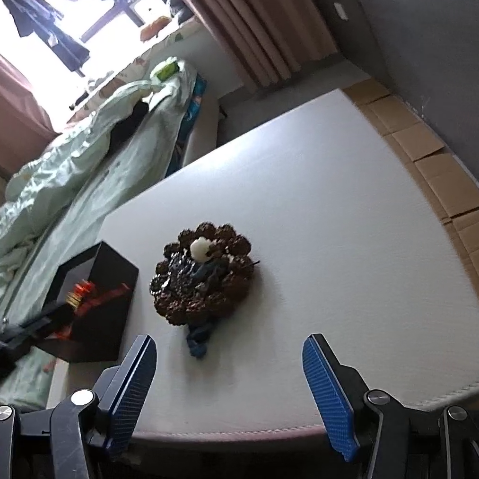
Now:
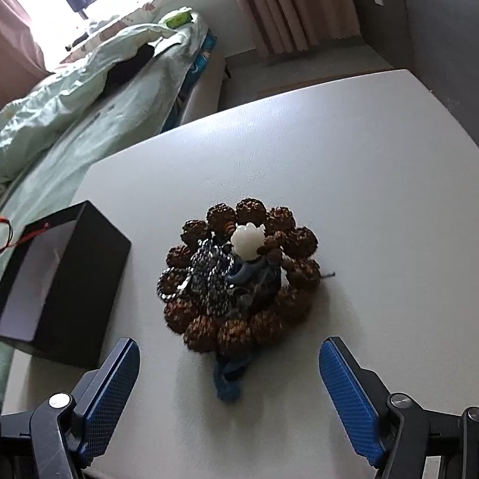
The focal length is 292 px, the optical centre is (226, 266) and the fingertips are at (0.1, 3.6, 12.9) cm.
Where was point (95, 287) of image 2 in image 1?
[113, 301]
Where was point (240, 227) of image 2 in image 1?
[195, 241]
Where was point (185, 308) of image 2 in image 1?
[166, 297]
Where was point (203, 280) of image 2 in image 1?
[176, 278]
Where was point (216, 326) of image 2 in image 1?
[184, 305]
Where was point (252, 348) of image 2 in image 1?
[208, 316]
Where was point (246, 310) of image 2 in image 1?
[204, 294]
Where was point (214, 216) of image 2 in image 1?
[182, 238]
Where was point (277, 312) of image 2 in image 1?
[222, 291]
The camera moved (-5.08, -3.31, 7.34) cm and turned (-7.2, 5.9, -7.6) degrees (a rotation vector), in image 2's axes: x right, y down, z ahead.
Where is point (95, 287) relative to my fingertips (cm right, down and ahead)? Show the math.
Same point in image 1: (113, 301)
Lens distortion: noticeable, but triangulation still works here
Without the rotation = (113, 301) rotated by (7.2, -5.9, 7.6) degrees = (76, 247)
Disparity in y = 247 - 287 = -40 px
Pixels from centre = 247 - 266 = -19 px
Depth = (focal length × move down - pixels from centre × move ahead) / disparity = (292 × (-3.31) - (-19) × 7.34) / (-40) = (-966.52 - (-139.46)) / (-40) = -827.06 / (-40) = 20.7 cm
Right of the camera ≈ -10.0 cm
Down from the camera ≈ 1.6 cm
From the fingertips = (right, down, depth) - fingertips = (-10.0, 1.6, 20.7) - (0.1, 3.6, 12.9) = (-10.1, -2.0, 7.8) cm
Between the fingers? no
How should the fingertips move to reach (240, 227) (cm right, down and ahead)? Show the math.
Same point in image 1: (195, 241)
Lens distortion: small
Without the rotation = (195, 241) rotated by (7.2, -5.9, 7.6) degrees = (169, 197)
Disparity in x = 169 - 240 = -71 px
Pixels from centre = 169 - 226 = -57 px
Depth = (focal length × move right - pixels from centre × move ahead) / disparity = (292 × (-5.08) - (-57) × 7.34) / (-71) = (-1483.36 - (-418.38)) / (-71) = -1064.98 / (-71) = 15.0 cm
Right of the camera = (x - centre x) × depth / focal length = (240 - 226) × 15.0 / 292 = 0.7 cm
Down from the camera = (y - centre y) × depth / focal length = (227 - 266) × 15.0 / 292 = -2.0 cm
From the fingertips = (right, down, depth) - fingertips = (0.7, -2.0, 15.0) - (0.1, 3.6, 12.9) = (0.6, -5.6, 2.1) cm
Between the fingers? no
